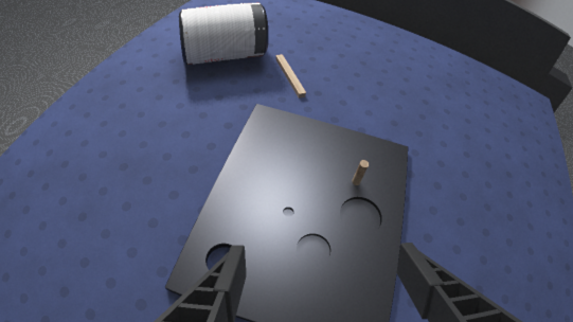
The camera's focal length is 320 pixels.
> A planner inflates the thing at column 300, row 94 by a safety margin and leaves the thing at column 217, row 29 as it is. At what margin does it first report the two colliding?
0.015 m.
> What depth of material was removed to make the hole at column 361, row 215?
0.004 m.
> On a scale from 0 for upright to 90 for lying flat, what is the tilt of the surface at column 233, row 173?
90 deg.
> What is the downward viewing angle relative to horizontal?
52 deg.
